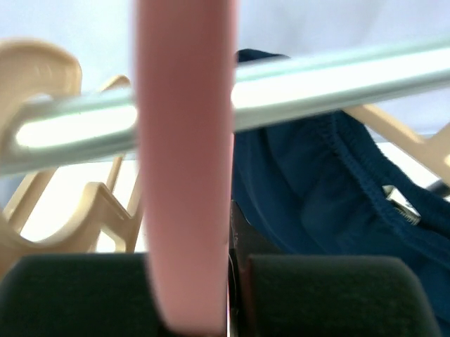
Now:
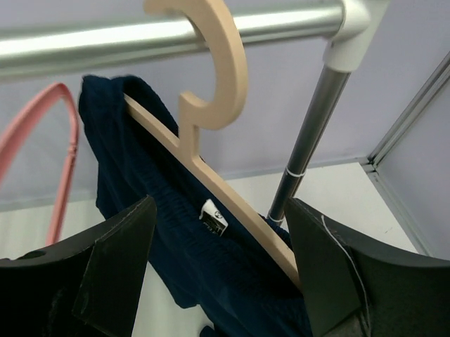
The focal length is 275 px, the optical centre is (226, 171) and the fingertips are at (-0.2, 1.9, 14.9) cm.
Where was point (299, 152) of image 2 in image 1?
out of view
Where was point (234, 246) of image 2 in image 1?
[439, 237]
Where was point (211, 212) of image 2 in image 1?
[401, 201]
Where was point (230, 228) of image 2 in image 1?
[425, 219]
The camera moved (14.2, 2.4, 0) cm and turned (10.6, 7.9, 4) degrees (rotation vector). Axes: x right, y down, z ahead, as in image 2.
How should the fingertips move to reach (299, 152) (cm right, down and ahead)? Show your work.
Same point in image 1: out of view, so can't triangulate
Depth by eye ≈ 26.2 cm
Right of the camera = (x − centre x) × depth ÷ focal length = (299 − 226) × 26.2 ÷ 275 = 7.0 cm
Down from the camera = (y − centre y) × depth ÷ focal length = (152 − 171) × 26.2 ÷ 275 = -1.8 cm
Offset = (right, down, depth) − fingertips = (7.0, -1.8, 26.2) − (-0.2, 1.9, 14.9) = (7.2, -3.7, 11.3) cm
Between the fingers? no
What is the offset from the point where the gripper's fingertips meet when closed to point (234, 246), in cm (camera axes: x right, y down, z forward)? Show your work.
Same point in image 1: (439, 237)
Lens distortion: small
With the camera's turn undone = (439, 237) rotated by (-10.6, -7.9, -4) degrees = (399, 271)
Shift in x = 399 − 234 = 165 px
Pixels from centre = 399 − 226 = 173 px
Depth = (focal length × move right − pixels from centre × move ahead) ÷ shift = (275 × 14.2 − 173 × 0) ÷ 165 = (3905 − 0) ÷ 165 = 3905 ÷ 165 = 23.7 cm
Right of the camera = (x − centre x) × depth ÷ focal length = (234 − 226) × 23.7 ÷ 275 = 0.7 cm
Down from the camera = (y − centre y) × depth ÷ focal length = (246 − 171) × 23.7 ÷ 275 = 6.5 cm
Offset = (right, down, depth) − fingertips = (0.7, 6.5, 23.7) − (-0.2, 1.9, 14.9) = (0.9, 4.6, 8.8) cm
Between the fingers? no
